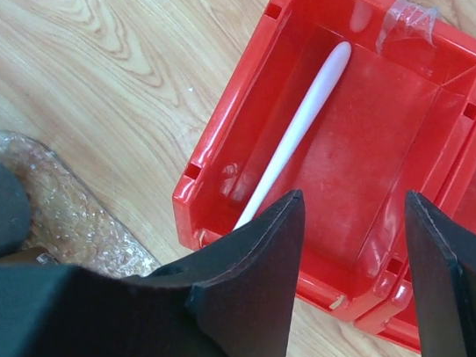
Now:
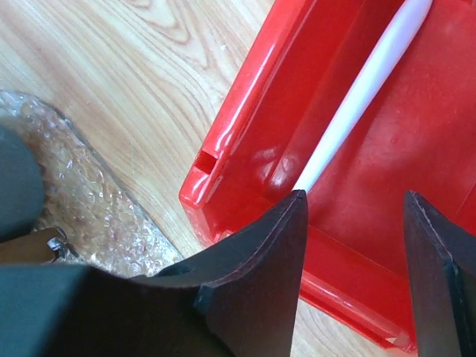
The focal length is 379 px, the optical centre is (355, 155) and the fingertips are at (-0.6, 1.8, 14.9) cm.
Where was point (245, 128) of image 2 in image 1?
[220, 146]
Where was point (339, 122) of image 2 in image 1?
[287, 142]
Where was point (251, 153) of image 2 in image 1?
[222, 166]
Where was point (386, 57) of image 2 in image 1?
[319, 93]
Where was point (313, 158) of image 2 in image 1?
[267, 172]
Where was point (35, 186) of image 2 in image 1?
[22, 210]
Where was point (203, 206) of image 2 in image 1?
[189, 206]
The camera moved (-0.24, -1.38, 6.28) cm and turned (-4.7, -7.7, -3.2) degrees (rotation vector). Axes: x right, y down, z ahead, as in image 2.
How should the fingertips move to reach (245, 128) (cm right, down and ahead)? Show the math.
In image 1: (220, 146)
Lens distortion: small
Corrected for the turn = (220, 146) rotated by (4.7, 7.7, 3.2) degrees = (276, 110)
Disparity in x = 276 - 245 = 31 px
Pixels from centre = 276 - 355 = -79 px
Depth = (focal length × move right - pixels from centre × move ahead) / disparity = (379 × (-0.24) - (-79) × 6.28) / 31 = (-90.96 - (-496.12)) / 31 = 405.16 / 31 = 13.1 cm
Right of the camera = (x - centre x) × depth / focal length = (245 - 355) × 13.1 / 379 = -3.8 cm
Down from the camera = (y - centre y) × depth / focal length = (128 - 155) × 13.1 / 379 = -0.9 cm
Offset = (right, down, depth) - fingertips = (-3.8, -0.9, 13.1) - (-0.6, 1.8, 14.9) = (-3.2, -2.7, -1.8) cm
Is that point where the fingertips would close? no
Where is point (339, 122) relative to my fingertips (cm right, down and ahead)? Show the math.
In image 1: (287, 142)
Lens distortion: small
Corrected for the turn = (287, 142) rotated by (4.7, 7.7, 3.2) degrees = (340, 109)
Disparity in y = 109 - 122 = -13 px
Pixels from centre = 109 - 155 = -46 px
Depth = (focal length × move down - pixels from centre × move ahead) / disparity = (379 × (-1.38) - (-46) × 6.28) / (-13) = (-523.02 - (-288.88)) / (-13) = -234.14 / (-13) = 18.0 cm
Right of the camera = (x - centre x) × depth / focal length = (339 - 355) × 18.0 / 379 = -0.8 cm
Down from the camera = (y - centre y) × depth / focal length = (122 - 155) × 18.0 / 379 = -1.6 cm
Offset = (right, down, depth) - fingertips = (-0.8, -1.6, 18.0) - (-0.6, 1.8, 14.9) = (-0.2, -3.4, 3.1) cm
Is that point where the fingertips would close? no
